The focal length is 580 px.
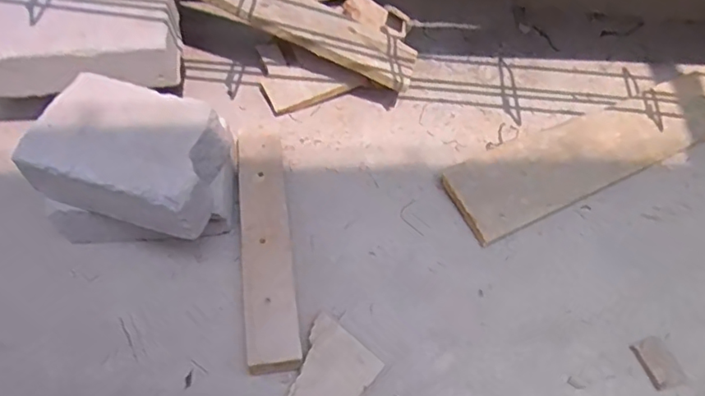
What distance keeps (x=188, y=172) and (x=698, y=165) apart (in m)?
0.68

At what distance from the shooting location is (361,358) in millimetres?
631

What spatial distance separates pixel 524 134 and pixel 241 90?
41.1cm

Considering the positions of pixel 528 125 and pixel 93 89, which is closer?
pixel 93 89

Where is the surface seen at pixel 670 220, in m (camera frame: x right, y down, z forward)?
(0.410, 0.029, 0.752)

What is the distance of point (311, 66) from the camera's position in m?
0.83

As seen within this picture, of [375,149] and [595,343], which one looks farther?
[375,149]

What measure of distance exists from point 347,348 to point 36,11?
1.754ft

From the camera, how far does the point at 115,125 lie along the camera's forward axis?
2.054ft

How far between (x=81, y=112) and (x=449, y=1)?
554mm

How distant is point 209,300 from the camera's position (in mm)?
674

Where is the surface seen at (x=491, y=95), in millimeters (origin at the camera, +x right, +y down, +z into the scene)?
(206, -151, 862)

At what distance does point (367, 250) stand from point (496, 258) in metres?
0.16

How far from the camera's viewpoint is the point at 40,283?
0.68 m

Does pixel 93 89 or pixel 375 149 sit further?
pixel 375 149

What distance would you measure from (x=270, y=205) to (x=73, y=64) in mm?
307

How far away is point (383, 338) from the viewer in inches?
25.45

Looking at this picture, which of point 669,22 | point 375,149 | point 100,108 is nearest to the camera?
point 100,108

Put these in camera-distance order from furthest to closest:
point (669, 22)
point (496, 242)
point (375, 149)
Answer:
point (669, 22) → point (375, 149) → point (496, 242)

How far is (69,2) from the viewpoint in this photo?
707 mm

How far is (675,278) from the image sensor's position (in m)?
0.71

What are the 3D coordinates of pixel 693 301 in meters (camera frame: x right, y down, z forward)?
(0.403, 0.123, 0.690)

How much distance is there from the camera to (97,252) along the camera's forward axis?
28.27 inches
